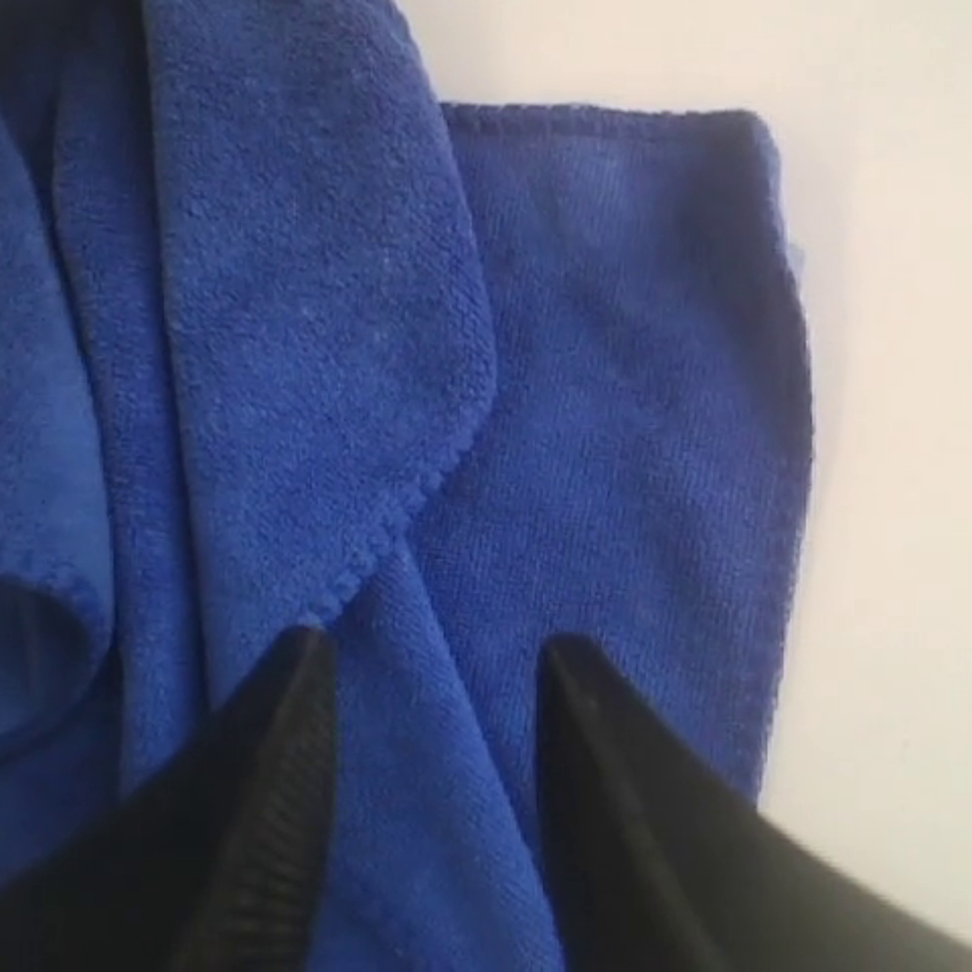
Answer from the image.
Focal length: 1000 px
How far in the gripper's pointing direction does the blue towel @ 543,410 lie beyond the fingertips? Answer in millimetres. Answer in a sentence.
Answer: The blue towel @ 543,410 lies ahead of the gripper tips, along the gripper axis, by 77 mm.
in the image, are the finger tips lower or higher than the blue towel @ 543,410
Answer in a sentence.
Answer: The finger tips are lower in the image.
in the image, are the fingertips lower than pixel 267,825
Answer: No.
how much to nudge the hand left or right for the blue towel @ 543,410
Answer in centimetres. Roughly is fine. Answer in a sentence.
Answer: Compared with the fingertips, the blue towel @ 543,410 sits off to the side by 2 cm right.
